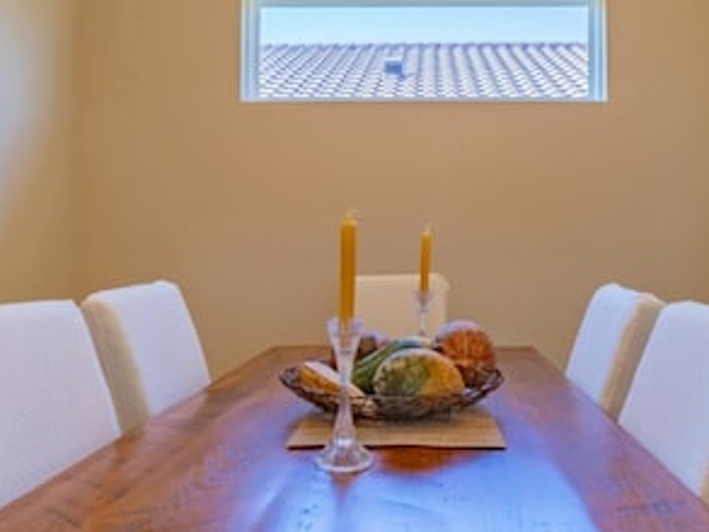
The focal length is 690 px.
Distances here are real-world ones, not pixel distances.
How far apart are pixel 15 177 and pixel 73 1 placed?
0.94 m

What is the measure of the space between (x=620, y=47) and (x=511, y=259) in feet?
3.55

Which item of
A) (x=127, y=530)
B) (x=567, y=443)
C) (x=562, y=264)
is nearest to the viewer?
(x=127, y=530)

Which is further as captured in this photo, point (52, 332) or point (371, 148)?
point (371, 148)

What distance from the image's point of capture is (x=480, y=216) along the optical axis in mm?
3105

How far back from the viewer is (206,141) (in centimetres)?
326

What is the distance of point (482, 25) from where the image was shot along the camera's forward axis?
126 inches

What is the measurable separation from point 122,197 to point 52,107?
470 mm

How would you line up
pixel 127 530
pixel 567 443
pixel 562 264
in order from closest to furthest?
1. pixel 127 530
2. pixel 567 443
3. pixel 562 264

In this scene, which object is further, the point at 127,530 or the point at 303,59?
the point at 303,59

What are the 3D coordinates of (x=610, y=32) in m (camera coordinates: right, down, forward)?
(1.17, -1.06, 3.04)

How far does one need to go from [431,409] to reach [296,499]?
1.28 feet

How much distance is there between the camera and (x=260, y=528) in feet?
2.54

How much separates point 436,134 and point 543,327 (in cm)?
100

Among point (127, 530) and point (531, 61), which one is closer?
point (127, 530)

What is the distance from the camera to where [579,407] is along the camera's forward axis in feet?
4.28

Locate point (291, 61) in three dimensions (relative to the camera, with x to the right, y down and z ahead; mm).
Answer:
(-278, -956, 3294)

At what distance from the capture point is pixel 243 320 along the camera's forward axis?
128 inches

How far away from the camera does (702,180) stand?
118 inches

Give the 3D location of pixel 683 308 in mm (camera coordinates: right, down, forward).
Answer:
(581, 75, 1163)

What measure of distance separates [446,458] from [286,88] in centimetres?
254

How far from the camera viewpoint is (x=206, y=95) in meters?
3.25

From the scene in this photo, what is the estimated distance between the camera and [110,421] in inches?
51.3
